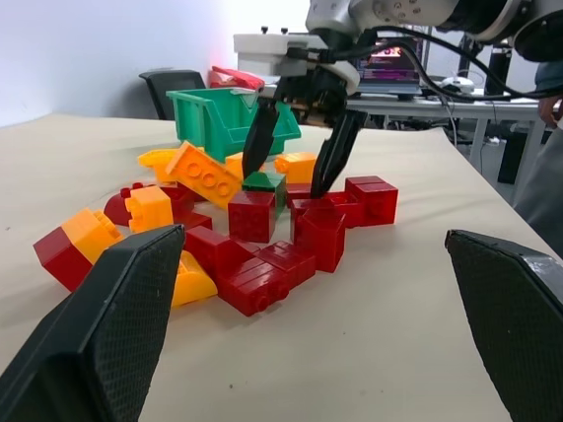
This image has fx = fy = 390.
From where the picture was taken, the red bricks @ (254, 215) is about 30.3 cm away.
The camera's distance to the point at (554, 147) is greater than its distance to the green block @ (266, 182) by 50.0 cm.
The distance from the camera to the point at (159, 323) is 8.5 cm.
Checking the point at (553, 161) against the point at (341, 195), the farther from the camera turns out to be the point at (553, 161).
Between the red bricks @ (254, 215) and the point at (260, 151), the distance is 7.6 cm.
The green block @ (266, 182) and the point at (341, 195) are 7.1 cm apart.
Checking the point at (260, 151) against the point at (284, 40), the farther from the camera turns out to be the point at (260, 151).
